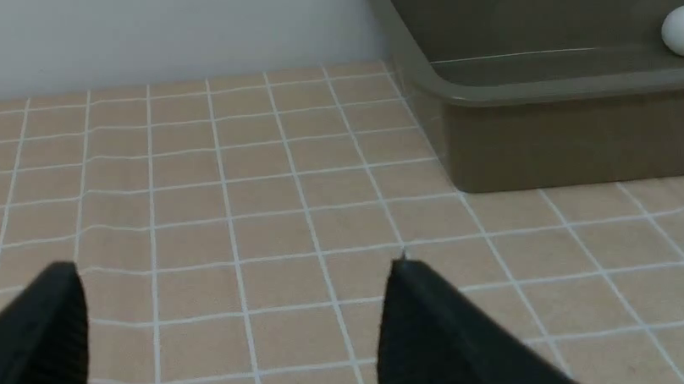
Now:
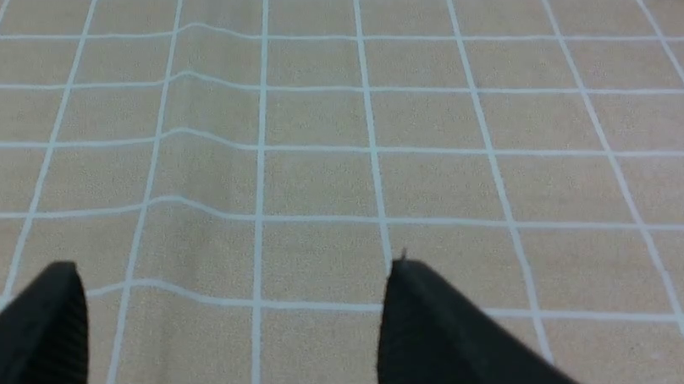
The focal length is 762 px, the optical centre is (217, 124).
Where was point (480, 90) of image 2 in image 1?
[340, 302]
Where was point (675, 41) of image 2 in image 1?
[493, 235]
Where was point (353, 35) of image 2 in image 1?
[231, 261]
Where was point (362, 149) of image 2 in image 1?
[245, 373]
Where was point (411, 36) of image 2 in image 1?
[280, 256]
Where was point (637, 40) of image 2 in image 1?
[463, 238]
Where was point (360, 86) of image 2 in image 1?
[239, 311]
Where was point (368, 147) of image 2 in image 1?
[250, 371]
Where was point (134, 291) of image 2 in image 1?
out of view
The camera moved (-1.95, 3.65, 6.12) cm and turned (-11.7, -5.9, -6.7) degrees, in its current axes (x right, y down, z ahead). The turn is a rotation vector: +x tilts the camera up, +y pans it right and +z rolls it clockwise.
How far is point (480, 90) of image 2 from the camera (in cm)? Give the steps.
In image 1: (340, 302)
Lens distortion: small
Without the rotation = (340, 302) rotated by (11.7, 5.9, 6.7) degrees = (405, 163)
Shift in x = 405 − 480 = -75 px
Pixels from centre = 405 − 217 = 188 px
Depth = (focal length × move right − pixels from centre × move ahead) ÷ shift = (762 × (-1.95) − 188 × 6.12) ÷ (-75) = (-1485.9 − 1150.56) ÷ (-75) = -2636.46 ÷ (-75) = 35.2 cm
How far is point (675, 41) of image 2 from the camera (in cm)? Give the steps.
In image 1: (493, 235)
Lens distortion: small
Without the rotation = (493, 235) rotated by (11.7, 5.9, 6.7) degrees = (575, 117)
Shift in x = 575 − 675 = -100 px
Pixels from centre = 575 − 217 = 358 px
Depth = (focal length × move right − pixels from centre × move ahead) ÷ shift = (762 × (-1.95) − 358 × 6.12) ÷ (-100) = (-1485.9 − 2190.96) ÷ (-100) = -3676.86 ÷ (-100) = 36.8 cm
